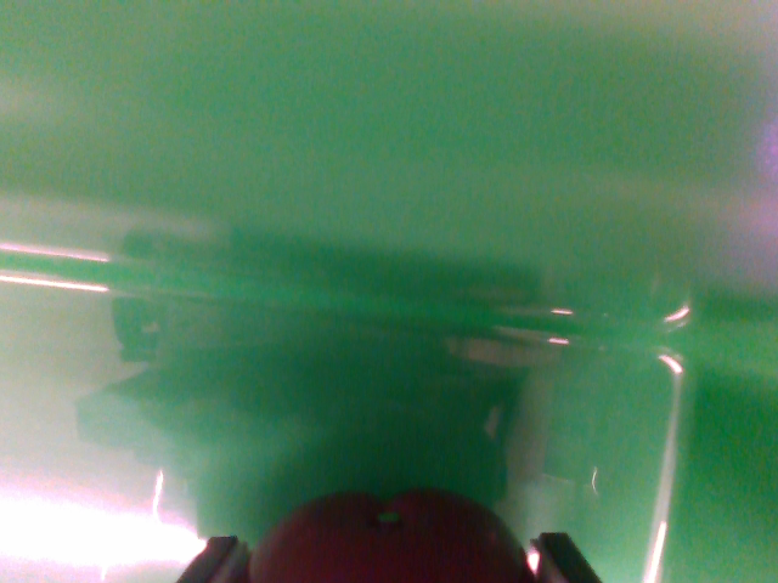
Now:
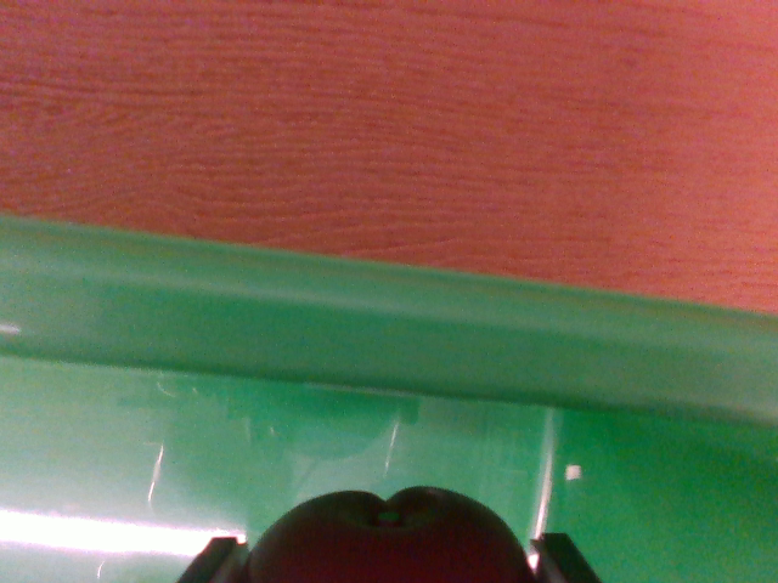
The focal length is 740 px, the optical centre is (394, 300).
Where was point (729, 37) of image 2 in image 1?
out of view
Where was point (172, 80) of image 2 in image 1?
out of view
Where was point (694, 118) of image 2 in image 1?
out of view
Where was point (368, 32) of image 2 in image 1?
out of view
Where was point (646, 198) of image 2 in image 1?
out of view
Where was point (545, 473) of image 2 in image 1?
[662, 482]
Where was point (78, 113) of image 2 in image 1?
out of view
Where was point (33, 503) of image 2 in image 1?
out of view
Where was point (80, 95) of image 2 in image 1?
out of view
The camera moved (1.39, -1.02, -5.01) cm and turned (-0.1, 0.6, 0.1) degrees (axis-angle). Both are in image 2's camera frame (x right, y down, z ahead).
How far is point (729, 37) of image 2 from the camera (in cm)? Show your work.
In image 1: out of view, so can't triangulate
Depth ≈ 20.8 cm
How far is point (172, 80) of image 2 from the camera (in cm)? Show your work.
In image 1: out of view, so can't triangulate
Depth ≈ 18.8 cm
